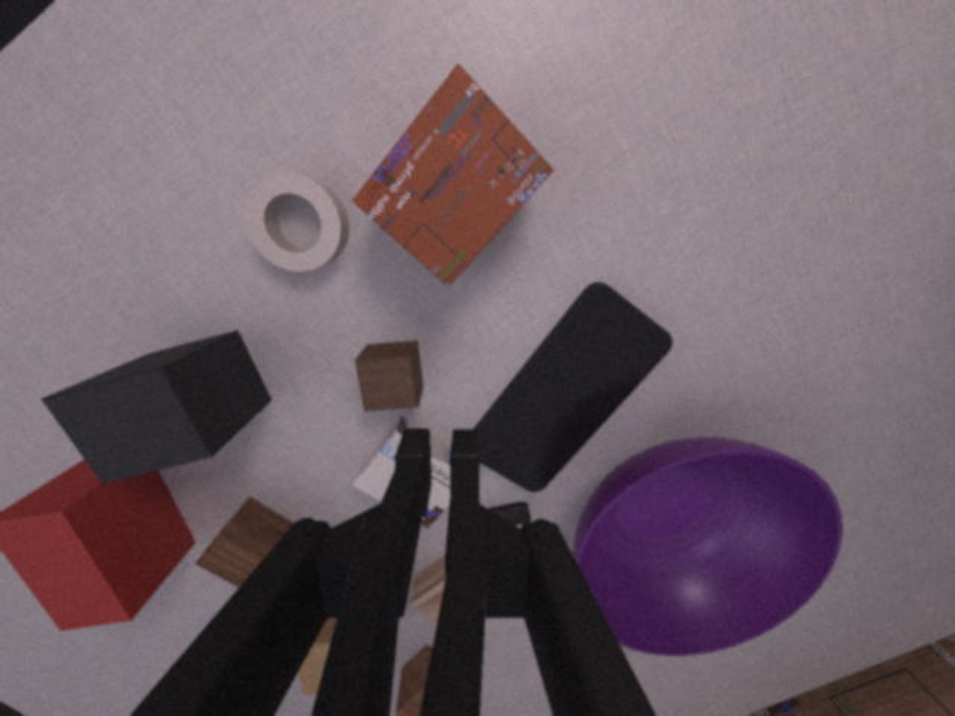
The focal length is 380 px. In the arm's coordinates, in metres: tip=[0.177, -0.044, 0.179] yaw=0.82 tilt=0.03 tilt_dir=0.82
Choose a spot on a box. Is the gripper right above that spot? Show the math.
Box: at (452, 178)
Spot straight below the gripper: (452, 332)
Error right in the image ≈ 0.003 m
Error up in the image ≈ 0.090 m
Image right, in the arm's axes = (cos(yaw), sin(yaw)) = (cos(0.82), sin(0.82)) = (0.682, 0.731)
Image up, in the arm's axes = (-sin(yaw), cos(yaw)) = (-0.731, 0.682)
Move = error right · image right + error up · image up = 0.003 · (0.682, 0.731) + 0.090 · (-0.731, 0.682) = (-0.064, 0.064) m
Target = tip + move = (0.177, -0.044) + (-0.064, 0.064) = (0.113, 0.020) m
Distance to move = √((-0.064)² + 0.064²) = 0.091 m
Lined up (within 0.02 m)? 0.091 ≥ 0.02, so no
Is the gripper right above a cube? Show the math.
Cube: at (390, 375)
Spot straight below the gripper: (452, 332)
Error right in the image ≈ -0.037 m
Error up in the image ≈ -0.017 m
Image right, in the arm's axes = (cos(yaw), sin(yaw)) = (cos(0.82), sin(0.82)) = (0.682, 0.731)
Image up, in the arm's axes = (-sin(yaw), cos(yaw)) = (-0.731, 0.682)
Move = error right · image right + error up · image up = -0.037 · (0.682, 0.731) + (-0.017) · (-0.731, 0.682) = (-0.013, -0.039) m
Target = tip + move = (0.177, -0.044) + (-0.013, -0.039) = (0.164, -0.083) m
Distance to move = √((-0.013)² + (-0.039)²) = 0.041 m
Lined up (within 0.02 m)? 0.041 ≥ 0.02, so no
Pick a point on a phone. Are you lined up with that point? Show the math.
Phone: at (570, 387)
Spot straight below the gripper: (452, 332)
Error right in the image ≈ 0.083 m
Error up in the image ≈ -0.038 m
Image right, in the arm's axes = (cos(yaw), sin(yaw)) = (cos(0.82), sin(0.82)) = (0.682, 0.731)
Image up, in the arm's axes = (-sin(yaw), cos(yaw)) = (-0.731, 0.682)
Move = error right · image right + error up · image up = 0.083 · (0.682, 0.731) + (-0.038) · (-0.731, 0.682) = (0.084, 0.035) m
Target = tip + move = (0.177, -0.044) + (0.084, 0.035) = (0.261, -0.009) m
Distance to move = √(0.084² + 0.035²) = 0.091 m
Lined up (within 0.02 m)? 0.091 ≥ 0.02, so no
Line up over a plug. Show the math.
Plug: at (514, 512)
Spot straight below the gripper: (452, 332)
Error right in the image ≈ 0.047 m
Error up in the image ≈ -0.146 m
Image right, in the arm's axes = (cos(yaw), sin(yaw)) = (cos(0.82), sin(0.82)) = (0.682, 0.731)
Image up, in the arm's axes = (-sin(yaw), cos(yaw)) = (-0.731, 0.682)
Move = error right · image right + error up · image up = 0.047 · (0.682, 0.731) + (-0.146) · (-0.731, 0.682) = (0.139, -0.065) m
Target = tip + move = (0.177, -0.044) + (0.139, -0.065) = (0.316, -0.109) m
Distance to move = √(0.139² + (-0.065)²) = 0.153 m
Already lined up (within 0.02 m)? 0.153 ≥ 0.02, so no
